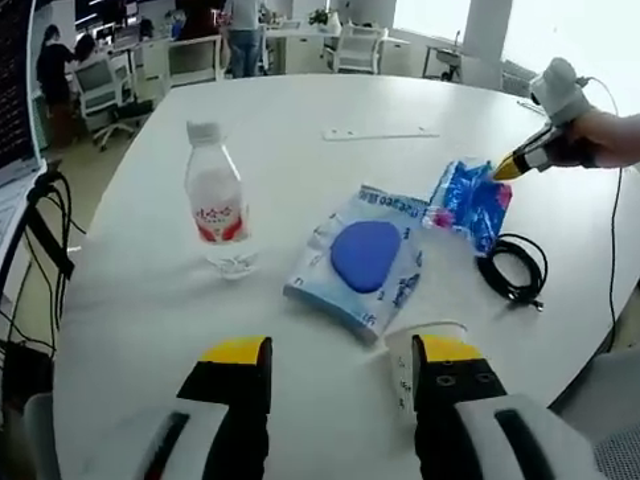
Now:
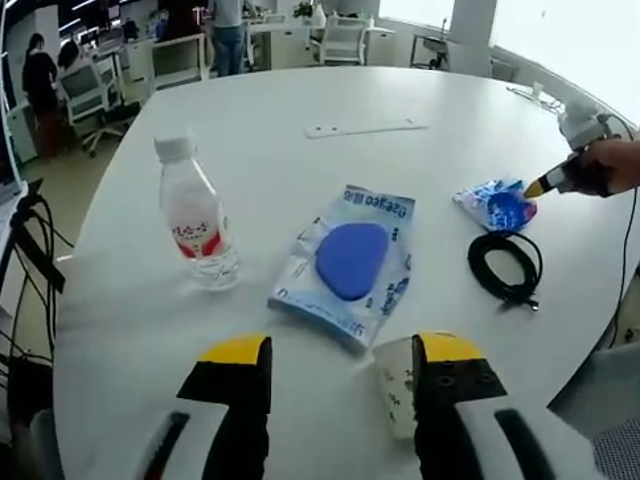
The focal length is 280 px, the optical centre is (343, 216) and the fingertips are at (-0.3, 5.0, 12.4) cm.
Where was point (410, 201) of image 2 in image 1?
[422, 203]
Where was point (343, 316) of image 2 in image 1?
[355, 307]
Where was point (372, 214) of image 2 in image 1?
[385, 213]
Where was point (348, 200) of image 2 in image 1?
[363, 199]
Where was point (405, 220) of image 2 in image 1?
[417, 220]
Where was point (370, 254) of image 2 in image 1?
[383, 250]
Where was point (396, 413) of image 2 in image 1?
[406, 401]
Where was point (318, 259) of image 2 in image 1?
[332, 253]
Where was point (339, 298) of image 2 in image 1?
[352, 289]
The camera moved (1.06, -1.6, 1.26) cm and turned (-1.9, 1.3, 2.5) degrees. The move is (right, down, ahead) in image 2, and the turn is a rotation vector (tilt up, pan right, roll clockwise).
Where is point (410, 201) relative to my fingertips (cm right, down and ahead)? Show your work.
Match in image 1: (422, 203)
Lens distortion: too large to triangulate
Depth ≈ 36.7 cm
Right of the camera ≈ 9.0 cm
Down from the camera ≈ -1.9 cm
Offset = (right, down, depth) - fingertips = (9.0, -1.9, 36.7) - (-0.3, 5.0, 12.4) = (9.3, -6.9, 24.3) cm
If I closed now, would that point be between the fingertips? no
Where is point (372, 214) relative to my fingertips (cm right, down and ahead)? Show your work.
Match in image 1: (385, 213)
Lens distortion: small
With the camera's turn undone = (385, 213) rotated by (1.9, -1.3, -2.5) degrees = (378, 202)
Parallax in y = 202 - 214 = -12 px
Pixels from centre = 202 - 216 = -14 px
Depth = (focal length · move down - pixels from centre · move ahead) / parallax = (280 · (-1.6) - (-14) · 1.26) / (-12) = (-448 - (-17.64)) / (-12) = -430.36 / (-12) = 35.9 cm
Right of the camera = (x - centre x) · depth / focal length = (372 - 343) · 35.9 / 280 = 3.7 cm
Down from the camera = (y - centre y) · depth / focal length = (214 - 216) · 35.9 / 280 = -0.3 cm
Offset = (right, down, depth) - fingertips = (3.7, -0.3, 35.9) - (-0.3, 5.0, 12.4) = (4.0, -5.3, 23.5) cm
If I closed now, would that point be between the fingertips? no
